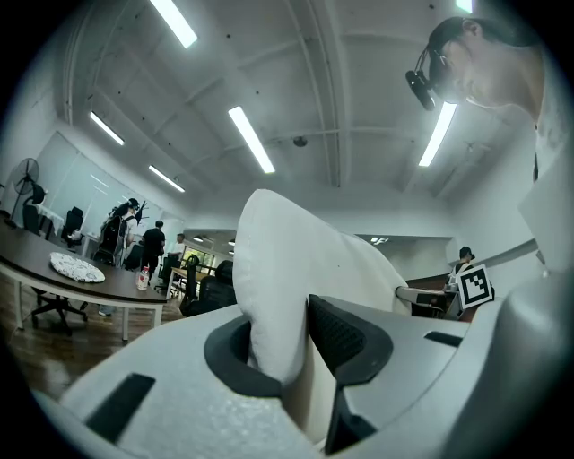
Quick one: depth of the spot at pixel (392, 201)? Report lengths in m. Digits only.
2.64
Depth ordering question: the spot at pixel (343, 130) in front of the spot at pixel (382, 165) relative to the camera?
Yes.
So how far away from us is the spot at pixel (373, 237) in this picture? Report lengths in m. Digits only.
2.60
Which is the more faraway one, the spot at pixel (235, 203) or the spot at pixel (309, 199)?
spot at pixel (235, 203)
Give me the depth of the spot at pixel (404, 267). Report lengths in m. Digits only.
4.03
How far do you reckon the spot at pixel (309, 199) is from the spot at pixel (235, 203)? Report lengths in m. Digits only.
2.29
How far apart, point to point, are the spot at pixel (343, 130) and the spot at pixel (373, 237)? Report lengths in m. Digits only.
2.10
